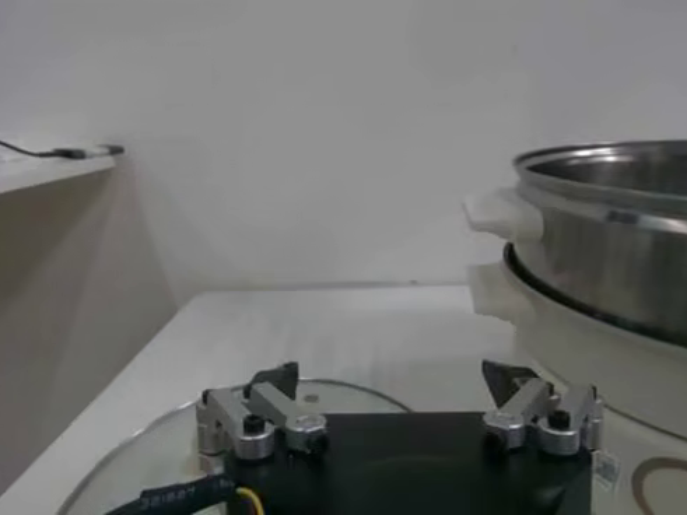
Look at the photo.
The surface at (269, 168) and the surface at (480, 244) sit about 331 millimeters from each other.
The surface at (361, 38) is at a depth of 611 millimeters.
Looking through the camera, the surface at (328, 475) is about 145 millimeters away.
